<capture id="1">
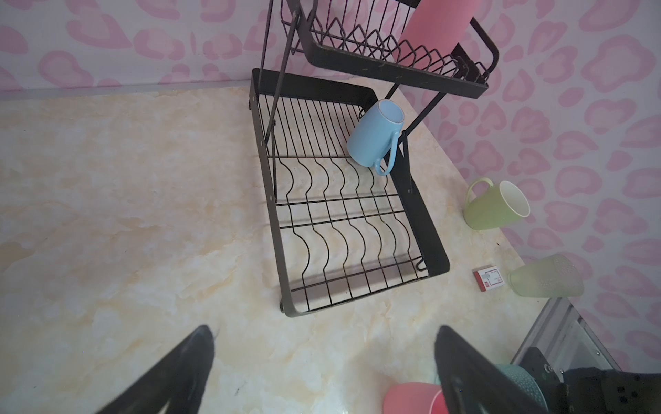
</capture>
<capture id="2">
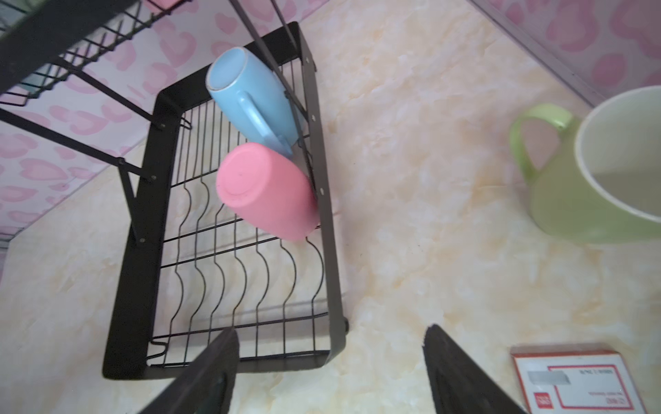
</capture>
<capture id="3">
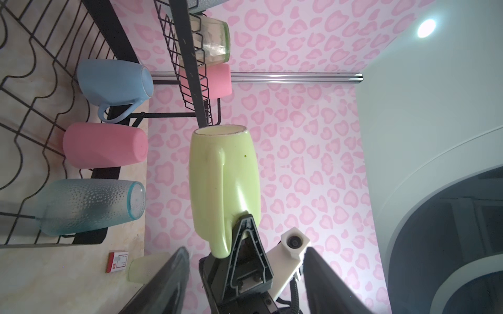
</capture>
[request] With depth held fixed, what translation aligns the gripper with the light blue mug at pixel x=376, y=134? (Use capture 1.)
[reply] 9.8 centimetres right, 0.6 centimetres up
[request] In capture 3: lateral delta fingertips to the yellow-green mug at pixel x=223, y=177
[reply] 2.0 centimetres left
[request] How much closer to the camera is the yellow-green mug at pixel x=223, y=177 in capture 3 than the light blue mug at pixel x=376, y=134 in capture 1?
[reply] 26.9 centimetres
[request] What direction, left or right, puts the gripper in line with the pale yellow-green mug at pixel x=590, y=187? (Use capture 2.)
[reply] Right
